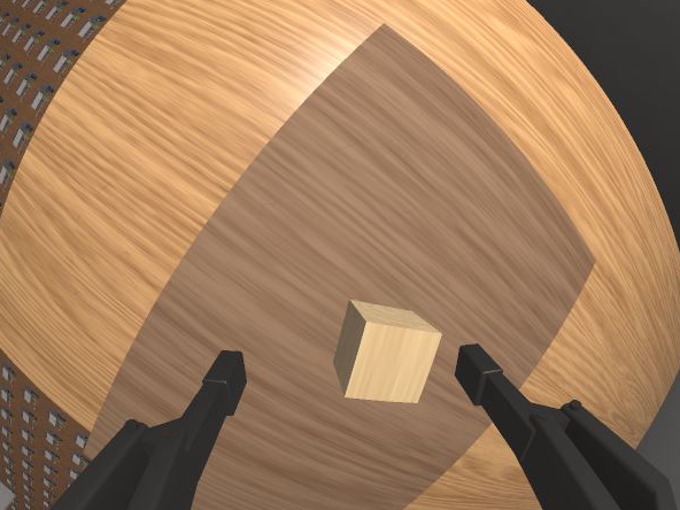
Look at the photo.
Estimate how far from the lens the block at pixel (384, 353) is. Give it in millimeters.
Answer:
153 mm
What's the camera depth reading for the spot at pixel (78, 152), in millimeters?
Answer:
151 mm
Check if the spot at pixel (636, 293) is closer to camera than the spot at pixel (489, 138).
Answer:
no
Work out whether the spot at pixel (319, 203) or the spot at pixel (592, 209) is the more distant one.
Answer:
the spot at pixel (592, 209)
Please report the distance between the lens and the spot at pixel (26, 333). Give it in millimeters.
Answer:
154 mm
